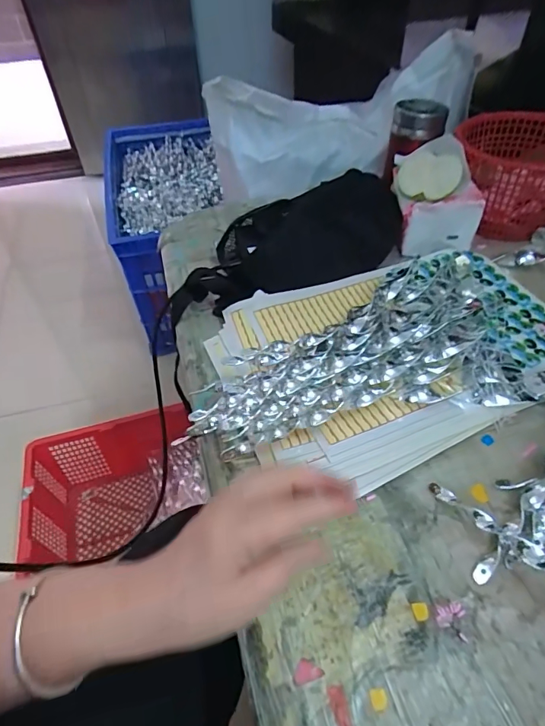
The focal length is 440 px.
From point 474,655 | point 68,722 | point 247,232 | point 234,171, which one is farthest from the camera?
point 234,171

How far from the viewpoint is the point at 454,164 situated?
0.551 m

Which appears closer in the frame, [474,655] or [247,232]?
[474,655]

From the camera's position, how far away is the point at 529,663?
0.291m

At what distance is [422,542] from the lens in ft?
1.139

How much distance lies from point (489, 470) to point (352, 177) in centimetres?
44.5

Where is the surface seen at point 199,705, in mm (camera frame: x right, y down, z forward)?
(-71, 331, 427)

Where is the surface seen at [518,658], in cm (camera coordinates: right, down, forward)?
(16.3, 19.5, 29.3)

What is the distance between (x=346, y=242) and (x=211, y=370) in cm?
24.1

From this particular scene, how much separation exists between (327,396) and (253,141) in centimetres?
58.7

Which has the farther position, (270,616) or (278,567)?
(270,616)

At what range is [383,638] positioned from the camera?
30.4 cm

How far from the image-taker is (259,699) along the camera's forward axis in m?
0.284

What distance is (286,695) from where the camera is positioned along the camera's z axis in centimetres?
28.3

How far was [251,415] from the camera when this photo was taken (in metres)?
0.376

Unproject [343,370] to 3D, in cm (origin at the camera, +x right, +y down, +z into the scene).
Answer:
(6.6, 0.7, 40.9)

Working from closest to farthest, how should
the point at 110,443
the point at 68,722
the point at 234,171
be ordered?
the point at 68,722, the point at 234,171, the point at 110,443

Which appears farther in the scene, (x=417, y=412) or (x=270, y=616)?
(x=417, y=412)

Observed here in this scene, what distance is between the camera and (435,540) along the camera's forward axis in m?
0.348

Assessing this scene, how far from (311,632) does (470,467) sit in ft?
0.629

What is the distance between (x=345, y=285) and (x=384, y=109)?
44.0 centimetres

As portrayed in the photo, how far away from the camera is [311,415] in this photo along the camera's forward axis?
383mm

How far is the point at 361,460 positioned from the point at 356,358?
0.310 ft
